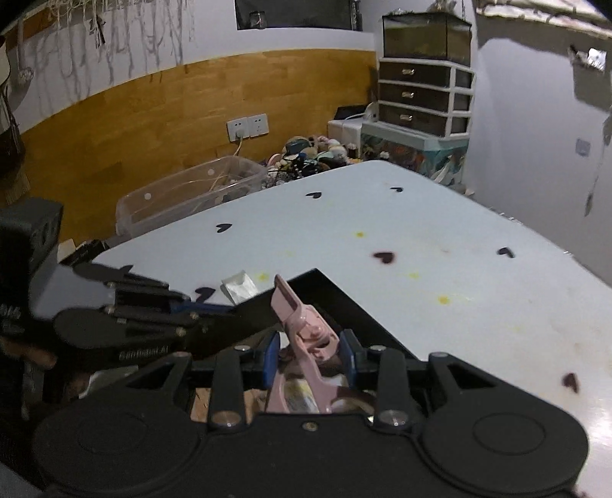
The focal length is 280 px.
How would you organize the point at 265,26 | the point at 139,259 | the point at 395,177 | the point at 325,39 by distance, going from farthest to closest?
1. the point at 325,39
2. the point at 265,26
3. the point at 395,177
4. the point at 139,259

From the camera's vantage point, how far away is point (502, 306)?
28.5 centimetres

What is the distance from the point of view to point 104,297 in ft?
0.514

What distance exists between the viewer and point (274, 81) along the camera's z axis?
97.8cm

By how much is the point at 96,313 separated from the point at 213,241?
0.303 meters

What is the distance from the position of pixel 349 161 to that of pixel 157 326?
3.325ft

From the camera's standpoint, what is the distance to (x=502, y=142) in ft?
2.720

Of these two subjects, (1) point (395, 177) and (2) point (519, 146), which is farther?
(2) point (519, 146)

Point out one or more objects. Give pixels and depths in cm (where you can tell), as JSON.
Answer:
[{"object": "clear plastic bin", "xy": [191, 192]}, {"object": "box", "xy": [325, 285], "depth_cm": 24.9}]

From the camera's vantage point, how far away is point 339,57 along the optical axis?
1.047m

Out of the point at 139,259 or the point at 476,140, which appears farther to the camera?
the point at 476,140

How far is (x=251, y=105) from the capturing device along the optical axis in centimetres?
98.6

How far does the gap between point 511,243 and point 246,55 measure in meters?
1.077

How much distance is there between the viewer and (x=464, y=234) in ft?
1.322

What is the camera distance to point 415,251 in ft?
1.244

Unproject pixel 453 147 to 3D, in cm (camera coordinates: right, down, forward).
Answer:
(53.7, -44.7, 91.8)

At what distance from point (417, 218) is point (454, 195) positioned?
14.3 centimetres

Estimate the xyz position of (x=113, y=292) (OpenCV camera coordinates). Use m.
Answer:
(-0.142, 0.019, 0.168)
